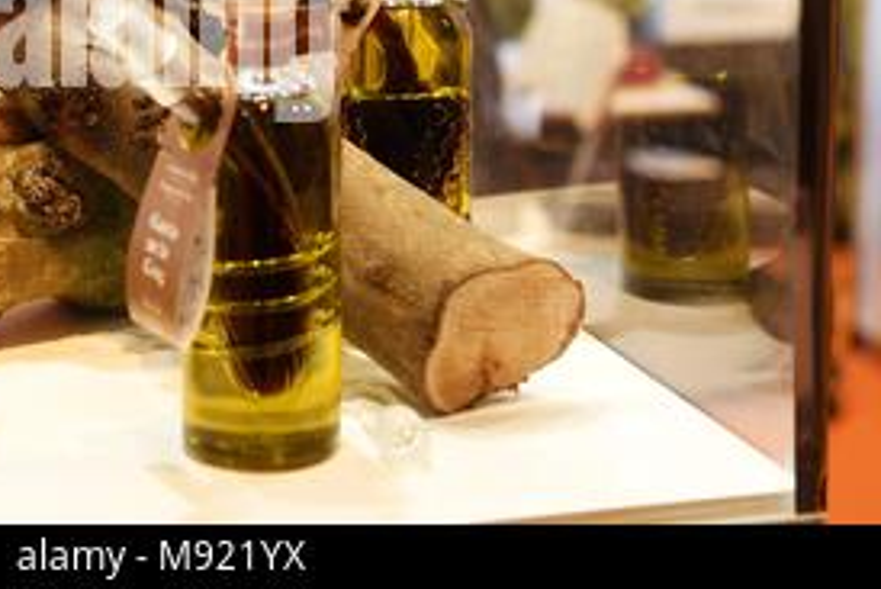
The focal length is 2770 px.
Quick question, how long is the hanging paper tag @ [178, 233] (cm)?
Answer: 9.8
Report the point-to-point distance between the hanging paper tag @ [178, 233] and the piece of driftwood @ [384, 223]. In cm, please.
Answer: 14.8
